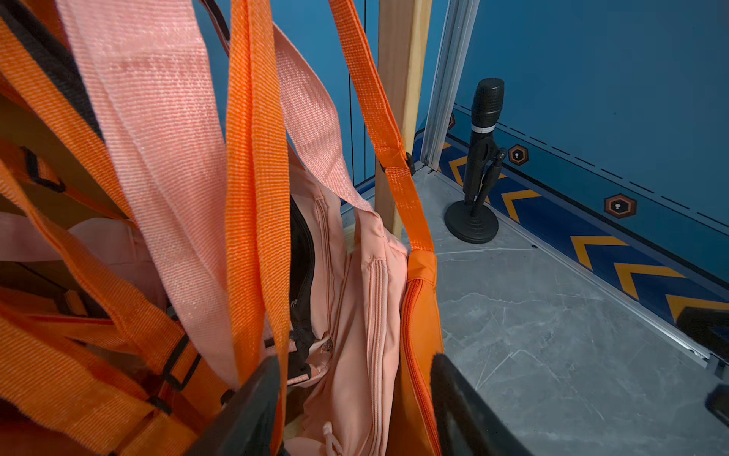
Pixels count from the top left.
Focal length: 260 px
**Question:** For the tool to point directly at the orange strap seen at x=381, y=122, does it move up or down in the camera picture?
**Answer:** up

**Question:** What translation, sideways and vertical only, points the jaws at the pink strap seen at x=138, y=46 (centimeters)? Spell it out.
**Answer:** eight centimetres left and ten centimetres up

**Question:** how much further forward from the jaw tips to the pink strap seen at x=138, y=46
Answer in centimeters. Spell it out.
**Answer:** five centimetres

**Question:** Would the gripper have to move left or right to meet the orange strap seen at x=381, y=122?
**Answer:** right

